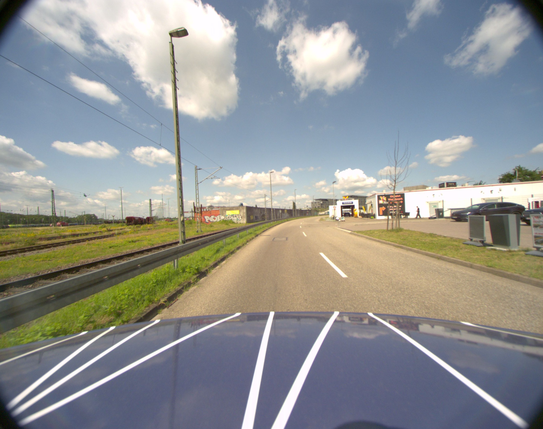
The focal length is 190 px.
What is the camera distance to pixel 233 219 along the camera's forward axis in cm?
4351

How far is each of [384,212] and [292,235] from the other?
24.0 metres

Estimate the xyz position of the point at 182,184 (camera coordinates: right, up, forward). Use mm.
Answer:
(-4300, 1533, 9063)

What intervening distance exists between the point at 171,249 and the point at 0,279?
631 centimetres

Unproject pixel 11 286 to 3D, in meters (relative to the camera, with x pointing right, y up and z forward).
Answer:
(-8.11, -2.15, 5.92)

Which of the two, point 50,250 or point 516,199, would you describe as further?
point 516,199

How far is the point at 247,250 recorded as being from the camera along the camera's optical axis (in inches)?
362

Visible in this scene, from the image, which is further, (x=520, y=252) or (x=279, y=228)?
(x=279, y=228)

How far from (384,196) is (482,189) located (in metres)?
12.7

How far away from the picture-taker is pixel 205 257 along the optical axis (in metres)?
7.02

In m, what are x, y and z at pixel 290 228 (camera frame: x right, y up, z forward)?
(2.19, -1.46, 23.71)

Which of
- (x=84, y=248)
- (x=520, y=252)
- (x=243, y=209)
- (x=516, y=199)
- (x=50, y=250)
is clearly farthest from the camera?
(x=243, y=209)

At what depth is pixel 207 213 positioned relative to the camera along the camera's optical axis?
4459cm

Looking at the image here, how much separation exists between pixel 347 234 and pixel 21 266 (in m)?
18.3

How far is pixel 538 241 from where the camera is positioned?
527 centimetres

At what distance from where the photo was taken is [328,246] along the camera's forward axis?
32.2 feet

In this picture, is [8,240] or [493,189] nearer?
[8,240]

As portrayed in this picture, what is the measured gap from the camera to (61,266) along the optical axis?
7995mm

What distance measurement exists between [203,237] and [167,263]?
13483mm

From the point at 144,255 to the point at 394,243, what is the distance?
1314 cm

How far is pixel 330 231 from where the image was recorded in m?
18.3

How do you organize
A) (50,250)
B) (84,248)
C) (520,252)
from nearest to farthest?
(520,252) < (84,248) < (50,250)

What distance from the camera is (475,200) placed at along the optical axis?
28.1m
